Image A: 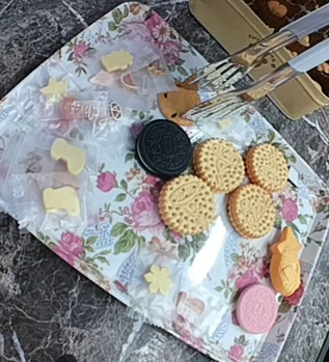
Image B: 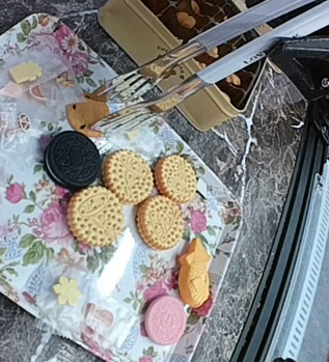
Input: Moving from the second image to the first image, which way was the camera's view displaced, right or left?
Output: Left
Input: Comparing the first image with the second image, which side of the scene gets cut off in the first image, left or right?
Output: Right
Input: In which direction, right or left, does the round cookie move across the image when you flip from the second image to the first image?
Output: Right
